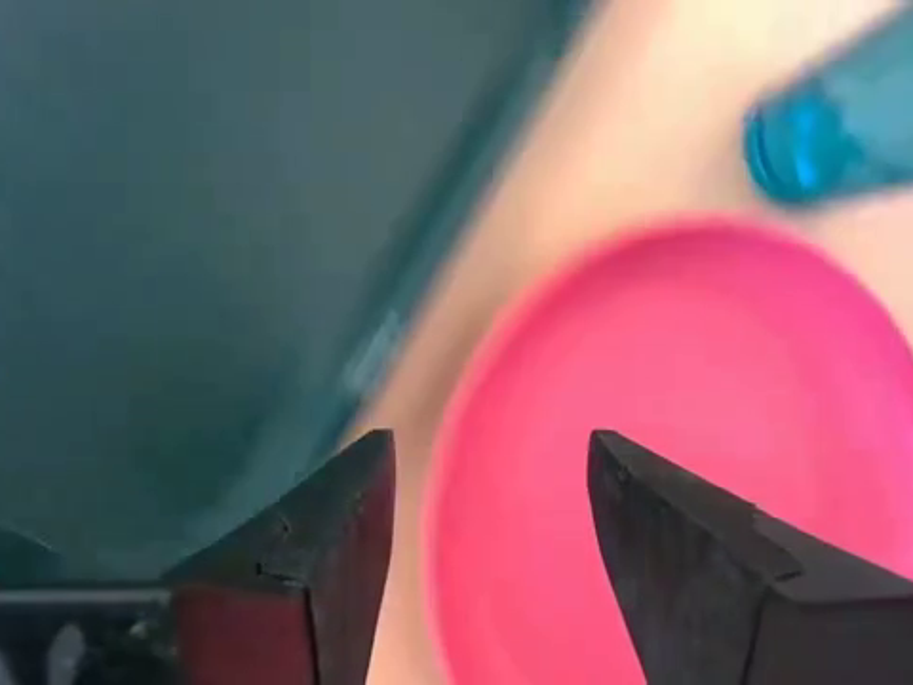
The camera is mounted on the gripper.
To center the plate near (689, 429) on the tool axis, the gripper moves 11.3 cm to the right and 8.4 cm down.
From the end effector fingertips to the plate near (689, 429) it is 22.3 cm.
